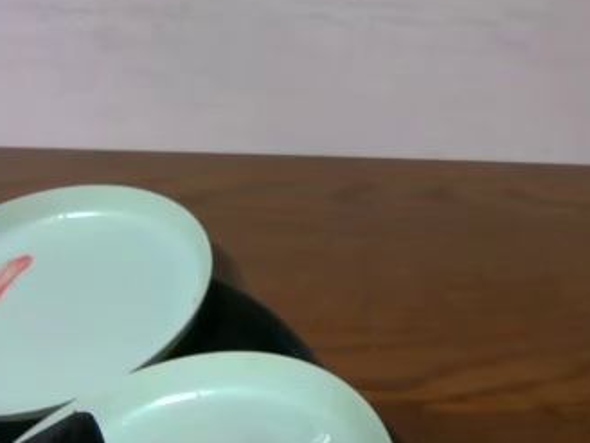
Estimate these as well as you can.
The spot at (434, 69) lies at roughly 57.0 cm from the camera.
Measured point to point, the spot at (231, 283) and the spot at (434, 69) are 30.3 cm apart.
The scene depth at the spot at (285, 442) is 28.2 cm.
The estimated depth of the spot at (425, 227) from the camera is 49.3 cm.
